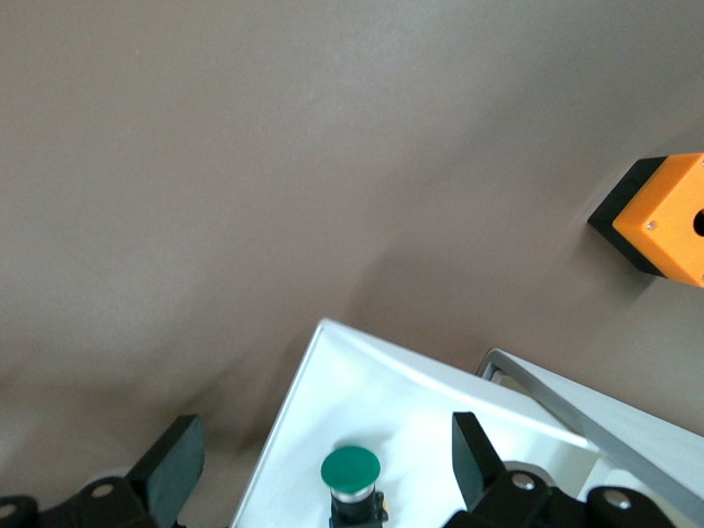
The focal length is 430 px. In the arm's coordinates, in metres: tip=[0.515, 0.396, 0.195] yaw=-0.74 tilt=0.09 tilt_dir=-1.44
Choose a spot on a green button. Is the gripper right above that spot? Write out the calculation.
Green button: at (350, 470)
Going straight down, the gripper lands at: (323, 331)
Offset right in the image ≈ 0.014 m
Offset up in the image ≈ -0.085 m
Image right, in the arm's axes = (cos(yaw), sin(yaw)) = (cos(-0.74), sin(-0.74)) = (0.738, -0.674)
Image up, in the arm's axes = (-sin(yaw), cos(yaw)) = (0.674, 0.738)
Move = offset right × image right + offset up × image up = 0.014 × (0.738, -0.674) + (-0.085) × (0.674, 0.738) = (-0.047, -0.072) m
Target = tip + move = (0.515, 0.396) + (-0.047, -0.072) = (0.468, 0.324) m
Distance to move = √((-0.047)² + (-0.072)²) = 0.086 m
Lined up (within 0.02 m)? 0.086 ≥ 0.02, so no
